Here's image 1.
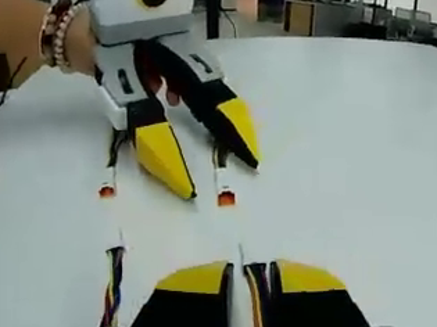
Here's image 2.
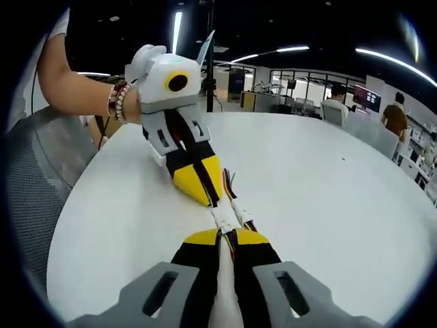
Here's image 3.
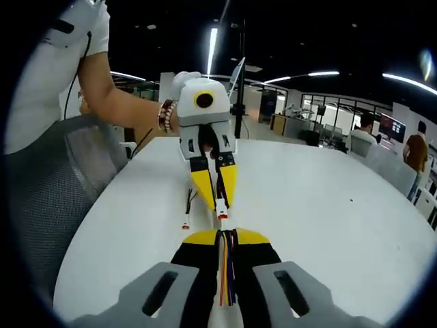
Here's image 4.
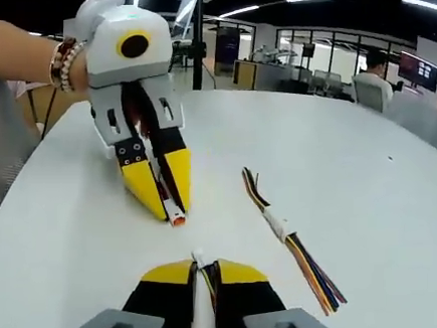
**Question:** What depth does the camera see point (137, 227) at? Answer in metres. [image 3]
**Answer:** About 0.172 meters from the camera.

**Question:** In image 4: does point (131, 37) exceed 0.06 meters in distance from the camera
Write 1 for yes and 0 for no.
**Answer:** 1

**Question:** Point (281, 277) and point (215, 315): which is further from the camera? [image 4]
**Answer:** Point (281, 277) is the farther one.

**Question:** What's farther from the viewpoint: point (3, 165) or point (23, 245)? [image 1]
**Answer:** Looks like point (3, 165).

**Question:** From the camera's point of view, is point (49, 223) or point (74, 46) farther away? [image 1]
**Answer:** Point (74, 46) is deeper.

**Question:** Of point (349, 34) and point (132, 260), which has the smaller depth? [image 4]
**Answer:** Point (132, 260), by the look of it.

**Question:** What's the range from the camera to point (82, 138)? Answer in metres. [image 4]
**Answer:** I'd say 0.279 meters.

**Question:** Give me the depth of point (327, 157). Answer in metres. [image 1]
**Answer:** 0.211 meters from the camera.

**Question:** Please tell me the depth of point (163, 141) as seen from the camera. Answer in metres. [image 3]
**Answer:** The camera is 0.552 meters from point (163, 141).

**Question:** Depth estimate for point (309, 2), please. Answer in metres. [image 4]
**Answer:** Looks like 3.670 meters.

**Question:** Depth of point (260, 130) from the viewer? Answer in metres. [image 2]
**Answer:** It's roughly 0.422 meters from the lens.

